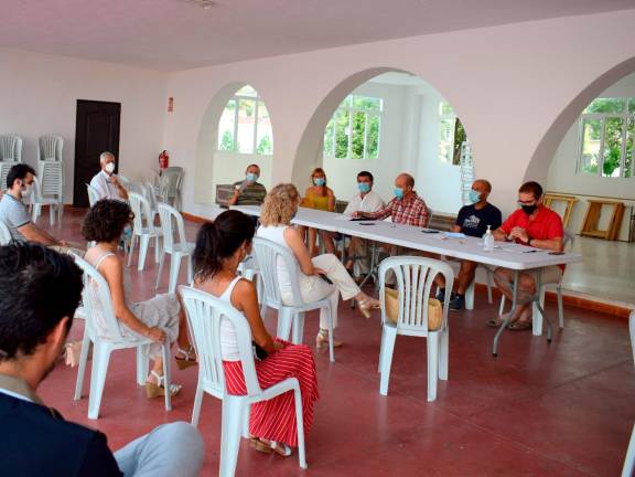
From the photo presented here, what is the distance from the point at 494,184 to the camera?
22.8 ft

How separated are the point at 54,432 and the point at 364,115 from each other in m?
15.3

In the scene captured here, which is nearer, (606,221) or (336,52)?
(336,52)

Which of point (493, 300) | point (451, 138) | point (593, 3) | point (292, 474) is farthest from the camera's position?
point (451, 138)

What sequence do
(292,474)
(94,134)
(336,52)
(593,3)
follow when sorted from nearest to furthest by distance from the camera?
(292,474) → (593,3) → (336,52) → (94,134)

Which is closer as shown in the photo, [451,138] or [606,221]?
[606,221]

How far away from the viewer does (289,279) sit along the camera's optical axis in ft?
14.2

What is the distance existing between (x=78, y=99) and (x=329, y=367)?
9.60 metres

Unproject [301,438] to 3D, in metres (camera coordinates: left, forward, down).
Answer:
(0.07, 3.01, 0.87)

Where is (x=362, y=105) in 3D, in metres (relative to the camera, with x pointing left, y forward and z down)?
(-1.03, 16.09, -3.08)

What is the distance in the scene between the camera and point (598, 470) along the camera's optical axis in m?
3.20

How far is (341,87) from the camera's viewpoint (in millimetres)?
8995

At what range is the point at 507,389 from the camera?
14.0 feet

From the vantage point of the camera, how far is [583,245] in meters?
11.8

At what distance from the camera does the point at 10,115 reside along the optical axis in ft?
38.3

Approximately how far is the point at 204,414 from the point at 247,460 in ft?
1.82

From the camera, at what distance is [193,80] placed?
12291 millimetres

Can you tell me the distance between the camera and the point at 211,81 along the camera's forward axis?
11637mm

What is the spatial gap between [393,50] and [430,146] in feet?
28.3

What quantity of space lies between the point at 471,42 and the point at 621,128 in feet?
24.3

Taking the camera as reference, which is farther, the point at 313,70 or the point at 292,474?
the point at 313,70

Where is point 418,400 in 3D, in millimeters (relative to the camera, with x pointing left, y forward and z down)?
(-573, 3955, 918)

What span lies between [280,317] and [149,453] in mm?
2861
